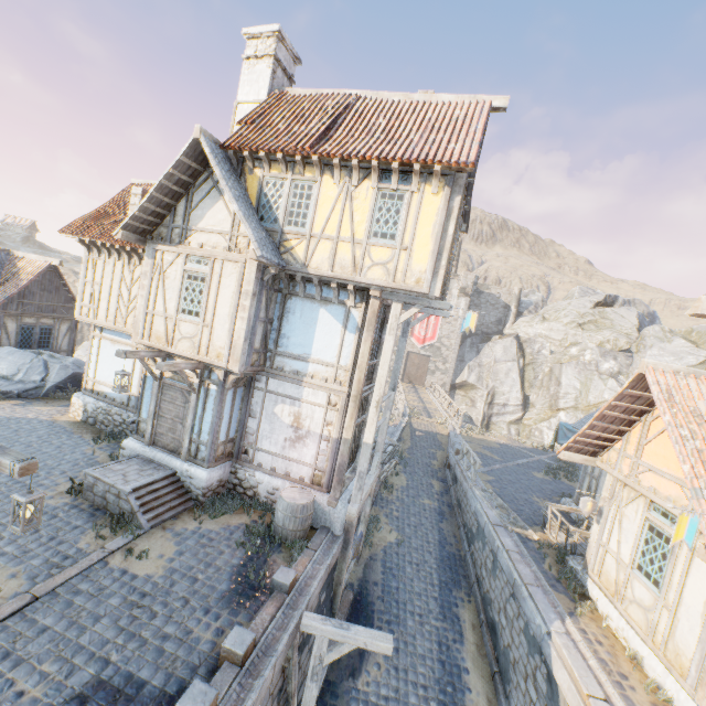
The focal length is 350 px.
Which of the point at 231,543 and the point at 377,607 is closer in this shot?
the point at 231,543

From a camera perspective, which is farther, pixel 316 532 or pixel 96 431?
pixel 96 431

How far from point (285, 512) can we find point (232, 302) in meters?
5.67

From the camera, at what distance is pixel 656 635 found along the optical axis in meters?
7.44

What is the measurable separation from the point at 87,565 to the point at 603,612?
39.0 feet

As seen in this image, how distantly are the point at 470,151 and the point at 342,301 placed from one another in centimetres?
479

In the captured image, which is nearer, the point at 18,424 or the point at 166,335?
the point at 166,335

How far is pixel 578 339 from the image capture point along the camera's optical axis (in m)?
39.4

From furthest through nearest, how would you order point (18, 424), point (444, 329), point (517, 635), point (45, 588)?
point (444, 329)
point (18, 424)
point (517, 635)
point (45, 588)

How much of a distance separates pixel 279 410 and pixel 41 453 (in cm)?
766

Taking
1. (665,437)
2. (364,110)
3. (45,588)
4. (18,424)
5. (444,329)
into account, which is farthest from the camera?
(444,329)

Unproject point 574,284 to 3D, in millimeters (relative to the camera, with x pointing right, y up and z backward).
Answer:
(47384, 14771, -75625)

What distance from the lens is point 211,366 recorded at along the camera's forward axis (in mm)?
10000

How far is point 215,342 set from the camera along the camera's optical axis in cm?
977

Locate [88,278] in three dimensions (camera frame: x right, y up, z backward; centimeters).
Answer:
(-988, 279, -1320)

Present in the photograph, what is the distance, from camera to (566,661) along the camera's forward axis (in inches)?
280

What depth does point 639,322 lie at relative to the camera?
1570 inches

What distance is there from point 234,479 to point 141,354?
450 cm

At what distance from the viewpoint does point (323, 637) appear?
22.1 feet

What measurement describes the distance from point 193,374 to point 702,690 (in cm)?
1262

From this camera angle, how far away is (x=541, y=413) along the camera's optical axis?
3766 cm

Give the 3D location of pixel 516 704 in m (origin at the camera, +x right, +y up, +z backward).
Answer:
(3.96, -8.48, -8.52)

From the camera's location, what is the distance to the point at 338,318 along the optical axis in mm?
9953
